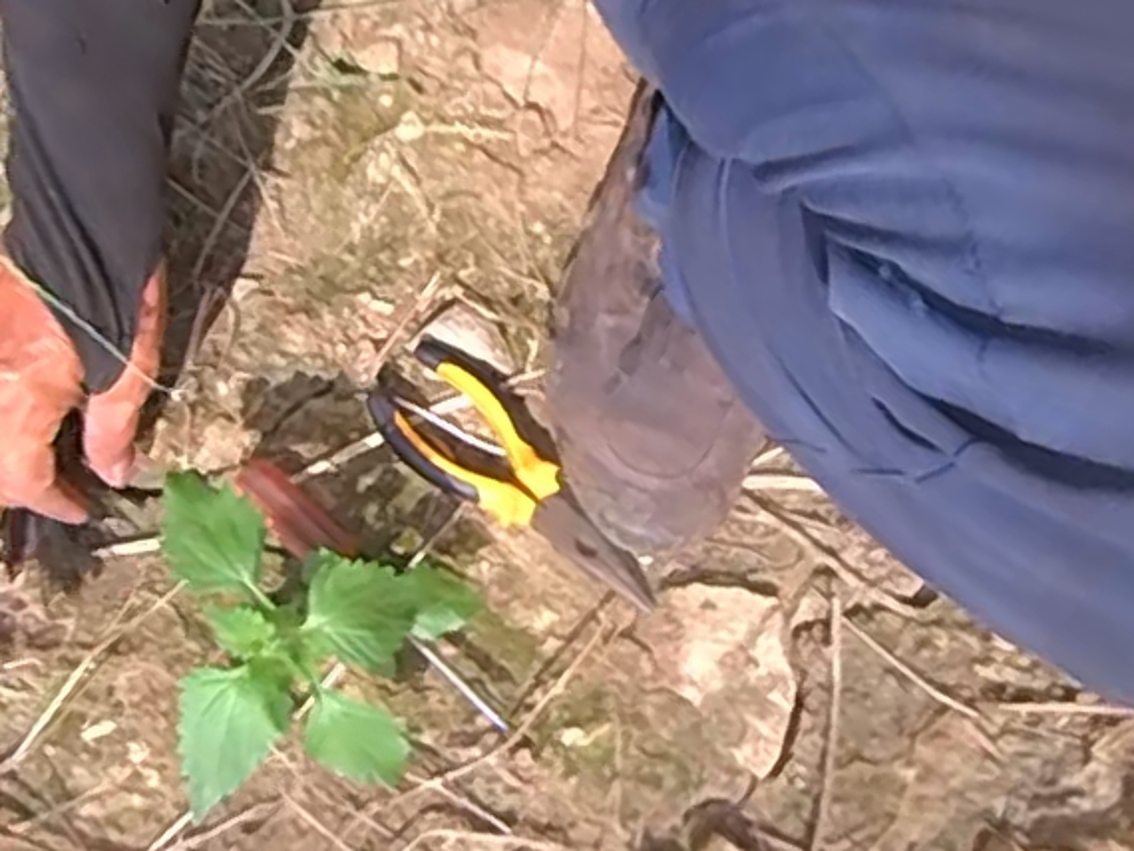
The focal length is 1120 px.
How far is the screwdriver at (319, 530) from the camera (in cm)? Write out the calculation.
Edges: (238, 469), (508, 730)
Real size across the view ≈ 17.0 cm
Size in pixels = √((508 − 238)² + (730 − 469)²) = 376 px
Distance from the camera = focal length × real size ÷ size in pixels = 1120 × 17.0 ÷ 376 = 50.6 cm
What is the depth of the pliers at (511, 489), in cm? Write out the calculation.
Edges: (371, 389), (656, 603)
Real size across the view ≈ 16.5 cm
Size in pixels = √((656 − 371)² + (603 − 389)²) = 356 px
Distance from the camera = focal length × real size ÷ size in pixels = 1120 × 16.5 ÷ 356 = 51.9 cm
